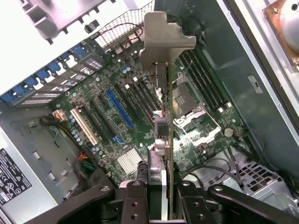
Operator: What is the distance between the camera and the motherboard located at column 116, row 140? (Unit: mm)
Robot: 386 mm
Operator: What is the distance between the camera and the surface at column 42, row 112? (Unit: mm)
Robot: 348 mm
Operator: What is the distance between the camera and the surface at column 12, row 189? (Unit: mm)
Robot: 247 mm
Operator: What is the distance between the camera and the surface at column 54, row 201? (Unit: mm)
Robot: 250 mm
Operator: What is the distance between the camera and the surface at column 211, row 62? (Unit: mm)
Robot: 376 mm
